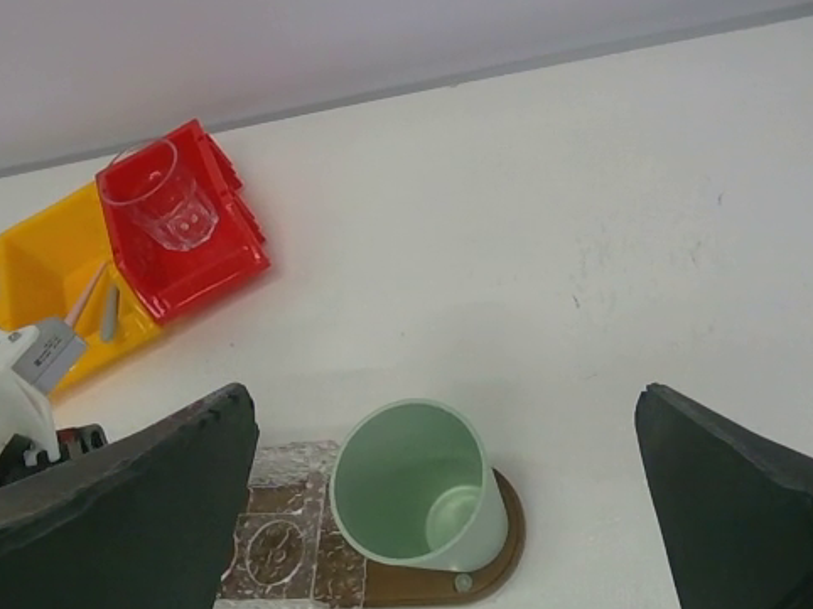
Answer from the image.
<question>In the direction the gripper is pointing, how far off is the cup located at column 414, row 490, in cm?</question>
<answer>I'd say 10.7 centimeters.</answer>
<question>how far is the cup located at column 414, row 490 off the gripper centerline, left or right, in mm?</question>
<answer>24 millimeters to the left, more or less.</answer>
